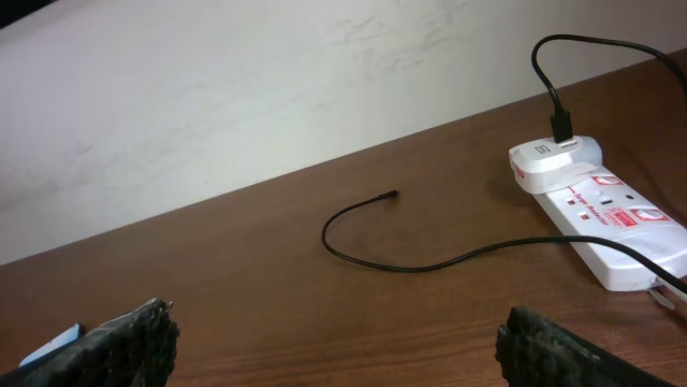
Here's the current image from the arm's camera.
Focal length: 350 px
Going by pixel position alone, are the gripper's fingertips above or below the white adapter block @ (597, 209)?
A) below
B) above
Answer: A
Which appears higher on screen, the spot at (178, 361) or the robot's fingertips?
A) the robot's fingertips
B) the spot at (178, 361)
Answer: A
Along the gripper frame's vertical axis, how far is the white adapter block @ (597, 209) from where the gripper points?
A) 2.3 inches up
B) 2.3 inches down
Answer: B
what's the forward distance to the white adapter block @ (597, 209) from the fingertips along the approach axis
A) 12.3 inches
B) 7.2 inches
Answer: B
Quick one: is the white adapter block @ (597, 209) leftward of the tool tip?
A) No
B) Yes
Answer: A
